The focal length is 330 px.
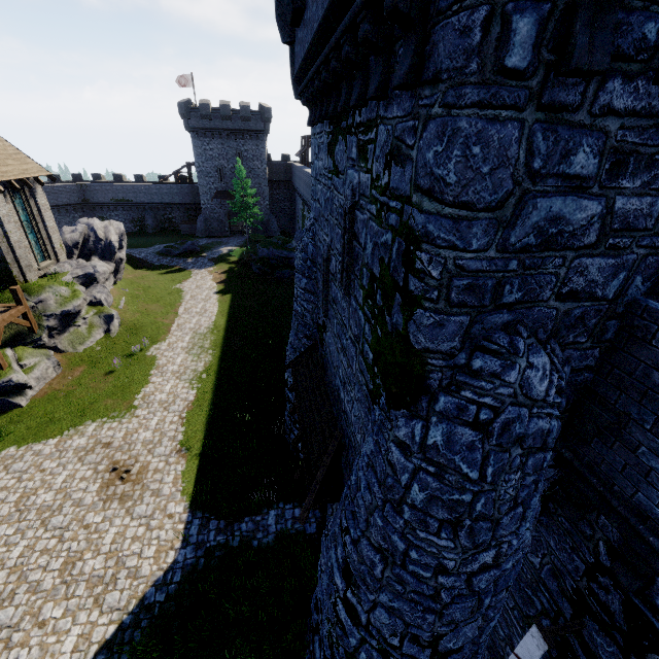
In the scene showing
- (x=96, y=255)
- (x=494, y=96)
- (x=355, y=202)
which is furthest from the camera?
(x=96, y=255)

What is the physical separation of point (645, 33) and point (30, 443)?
2149 cm

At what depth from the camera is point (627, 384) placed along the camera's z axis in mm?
4215

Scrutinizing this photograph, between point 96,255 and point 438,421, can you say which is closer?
point 438,421

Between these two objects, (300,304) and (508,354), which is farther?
(300,304)

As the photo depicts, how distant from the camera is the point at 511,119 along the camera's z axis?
285cm

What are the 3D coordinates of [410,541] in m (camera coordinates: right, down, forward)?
(1.18, 3.09, 4.81)

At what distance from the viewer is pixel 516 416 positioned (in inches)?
152

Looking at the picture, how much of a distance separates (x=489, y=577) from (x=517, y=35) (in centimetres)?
653

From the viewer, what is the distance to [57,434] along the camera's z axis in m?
15.3

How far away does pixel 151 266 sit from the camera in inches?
1438

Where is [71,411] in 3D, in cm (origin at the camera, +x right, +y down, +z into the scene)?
(-1303, 413, 1664)

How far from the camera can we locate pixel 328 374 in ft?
33.4

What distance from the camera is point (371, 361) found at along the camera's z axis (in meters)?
5.66

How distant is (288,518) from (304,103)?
46.9 ft

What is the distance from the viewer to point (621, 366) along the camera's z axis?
4277mm

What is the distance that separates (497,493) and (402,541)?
167cm

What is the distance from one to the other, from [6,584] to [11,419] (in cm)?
875

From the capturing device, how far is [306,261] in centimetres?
1196

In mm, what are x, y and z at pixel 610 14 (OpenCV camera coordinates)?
(2127, -2385, 2498)

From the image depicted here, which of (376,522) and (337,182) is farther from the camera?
(337,182)

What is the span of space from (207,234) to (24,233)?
30857mm

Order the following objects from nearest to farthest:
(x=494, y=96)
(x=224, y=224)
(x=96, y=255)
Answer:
(x=494, y=96)
(x=96, y=255)
(x=224, y=224)
